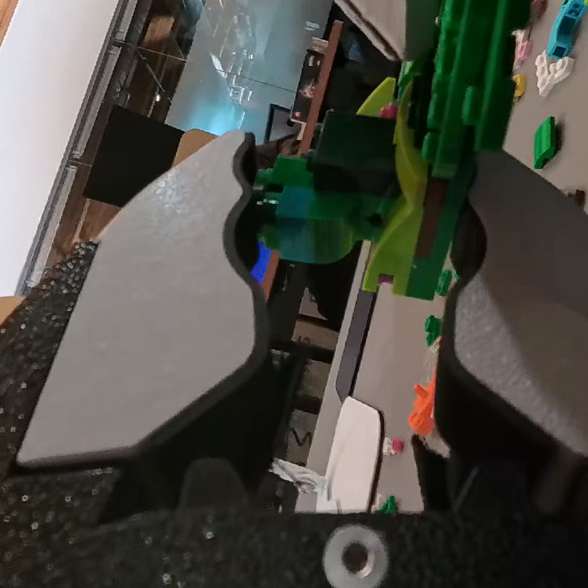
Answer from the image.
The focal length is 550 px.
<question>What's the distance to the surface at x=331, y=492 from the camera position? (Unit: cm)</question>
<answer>49cm.</answer>
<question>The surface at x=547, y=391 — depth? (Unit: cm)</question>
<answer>7cm.</answer>
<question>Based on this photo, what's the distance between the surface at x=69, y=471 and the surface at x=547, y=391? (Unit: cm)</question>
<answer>6cm.</answer>
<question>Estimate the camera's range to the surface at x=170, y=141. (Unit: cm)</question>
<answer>173cm.</answer>
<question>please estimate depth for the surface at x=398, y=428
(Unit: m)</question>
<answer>0.35m.</answer>
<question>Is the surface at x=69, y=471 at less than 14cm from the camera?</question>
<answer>Yes.</answer>
